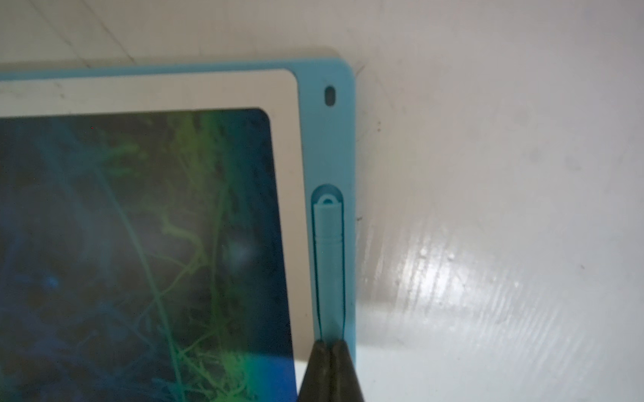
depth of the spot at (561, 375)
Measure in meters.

0.099 m

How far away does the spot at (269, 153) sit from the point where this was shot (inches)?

2.9 in

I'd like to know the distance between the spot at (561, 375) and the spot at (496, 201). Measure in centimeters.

8.2 cm

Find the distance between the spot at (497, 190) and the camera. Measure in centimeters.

8.0 cm

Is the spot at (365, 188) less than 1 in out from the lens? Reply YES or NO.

NO

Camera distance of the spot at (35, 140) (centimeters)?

7.6 cm

